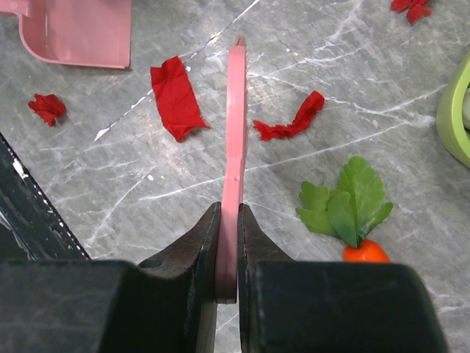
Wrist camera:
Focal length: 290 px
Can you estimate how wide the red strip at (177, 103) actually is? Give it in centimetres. approx. 4.8 centimetres
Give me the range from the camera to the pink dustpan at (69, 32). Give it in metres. approx. 0.370 metres
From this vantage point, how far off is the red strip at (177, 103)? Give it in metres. approx. 0.352 metres
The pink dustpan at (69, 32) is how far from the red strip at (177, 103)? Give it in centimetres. approx. 17.5 centimetres
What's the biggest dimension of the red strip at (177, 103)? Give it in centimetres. approx. 8.5 centimetres
